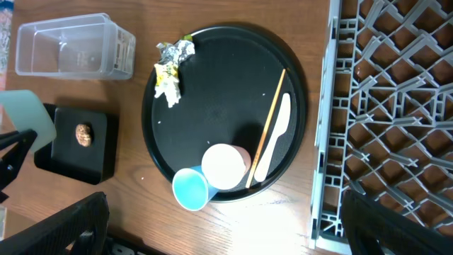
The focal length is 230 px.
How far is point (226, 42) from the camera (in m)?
0.48
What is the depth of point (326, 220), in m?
0.40
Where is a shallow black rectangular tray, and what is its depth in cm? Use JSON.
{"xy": [79, 162], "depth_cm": 63.5}
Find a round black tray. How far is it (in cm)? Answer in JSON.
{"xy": [228, 74], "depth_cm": 47.7}
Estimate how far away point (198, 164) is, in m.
0.50
